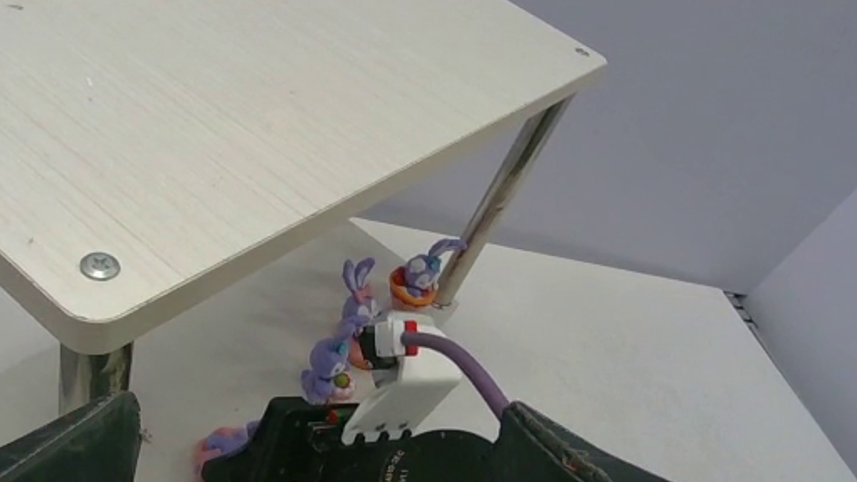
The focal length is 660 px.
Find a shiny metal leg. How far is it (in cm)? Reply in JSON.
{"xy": [86, 375], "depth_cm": 22.5}
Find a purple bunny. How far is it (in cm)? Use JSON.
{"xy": [425, 266], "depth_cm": 61.8}
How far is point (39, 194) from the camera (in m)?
0.218
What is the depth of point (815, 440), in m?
0.862
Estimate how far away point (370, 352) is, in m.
0.360
